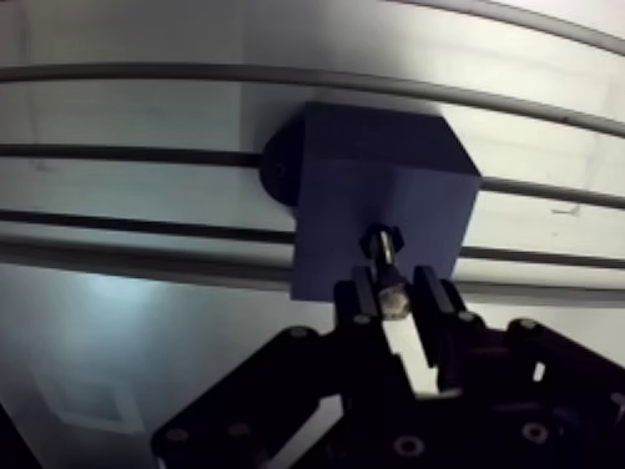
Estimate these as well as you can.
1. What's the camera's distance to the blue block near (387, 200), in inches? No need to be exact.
roughly 8 in
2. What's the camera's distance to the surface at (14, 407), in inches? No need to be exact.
roughly 16 in
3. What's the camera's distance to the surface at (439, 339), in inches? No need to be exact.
roughly 6 in
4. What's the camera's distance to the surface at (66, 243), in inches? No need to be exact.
roughly 12 in
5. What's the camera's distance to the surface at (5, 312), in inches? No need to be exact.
roughly 13 in
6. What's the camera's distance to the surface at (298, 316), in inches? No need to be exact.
roughly 12 in
